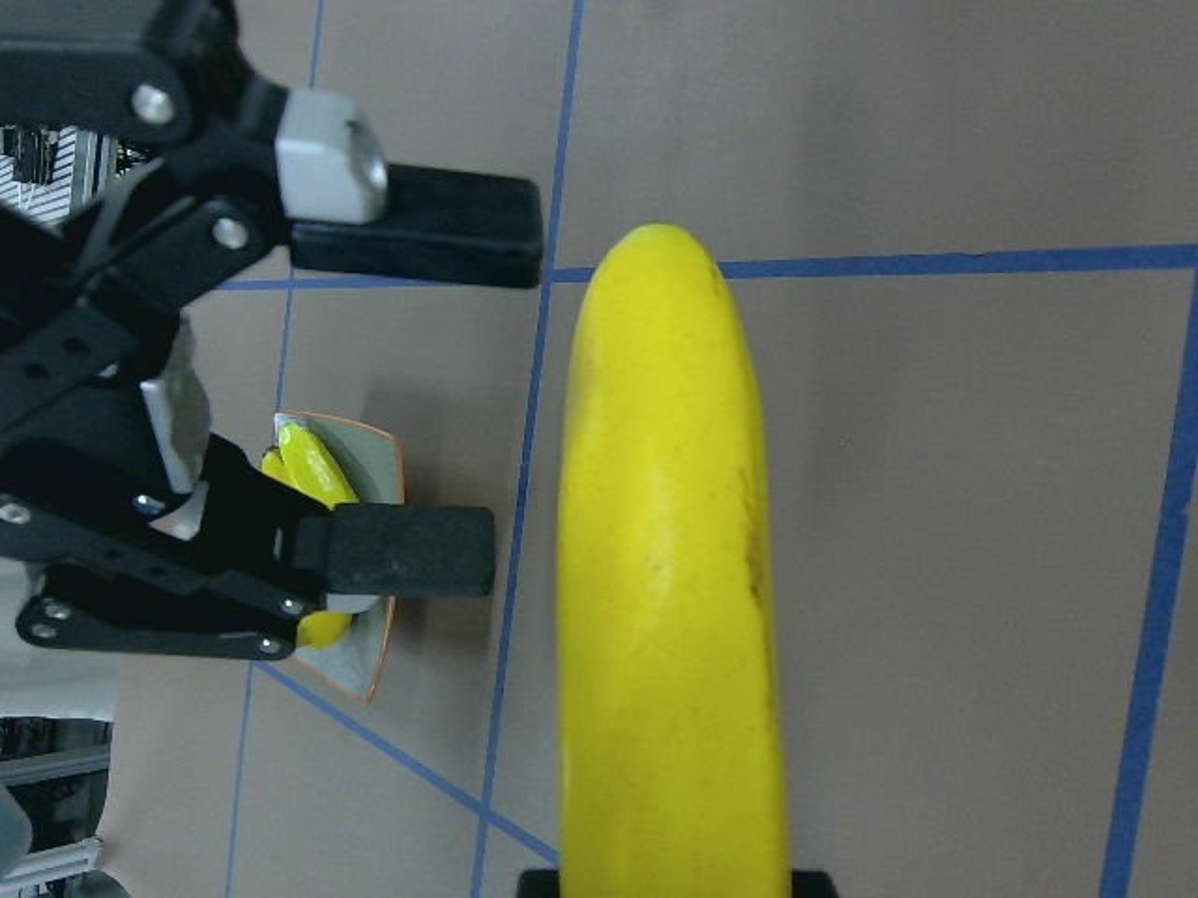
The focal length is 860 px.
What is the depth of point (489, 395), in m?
0.67
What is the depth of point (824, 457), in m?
0.47
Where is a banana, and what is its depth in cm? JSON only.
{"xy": [671, 747], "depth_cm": 13.9}
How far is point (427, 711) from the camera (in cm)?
70.3
